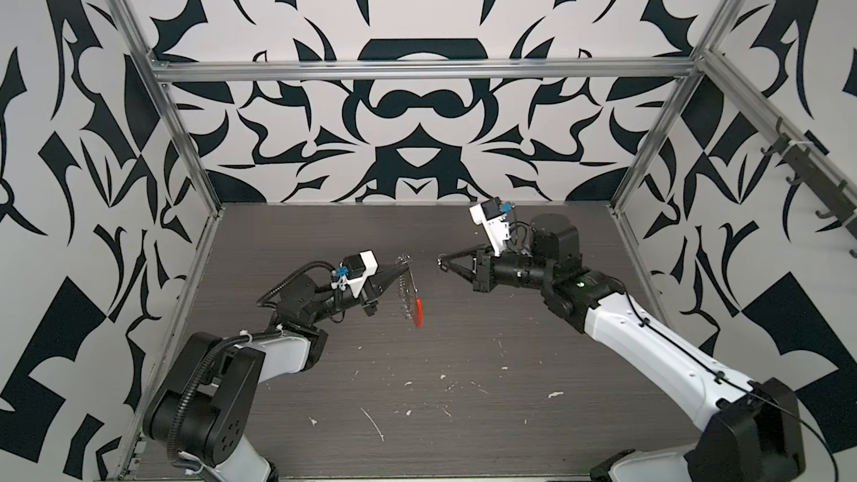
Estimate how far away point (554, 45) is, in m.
0.94
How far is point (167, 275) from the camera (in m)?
1.06
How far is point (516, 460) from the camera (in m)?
0.81
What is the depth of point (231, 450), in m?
0.49
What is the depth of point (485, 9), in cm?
88.1
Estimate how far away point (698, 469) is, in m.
0.46
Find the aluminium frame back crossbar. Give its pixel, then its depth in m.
(679, 70), 0.965 m
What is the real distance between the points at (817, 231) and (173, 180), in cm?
131.3
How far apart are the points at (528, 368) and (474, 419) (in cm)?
16.9
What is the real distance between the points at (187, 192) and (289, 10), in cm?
56.2
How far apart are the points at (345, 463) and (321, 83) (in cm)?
82.1
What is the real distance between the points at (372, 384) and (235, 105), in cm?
73.6
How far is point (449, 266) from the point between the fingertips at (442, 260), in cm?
2.0
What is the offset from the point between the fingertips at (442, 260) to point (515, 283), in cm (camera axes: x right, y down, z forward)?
11.0, 3.5, -7.9
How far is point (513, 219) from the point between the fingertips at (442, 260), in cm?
14.9
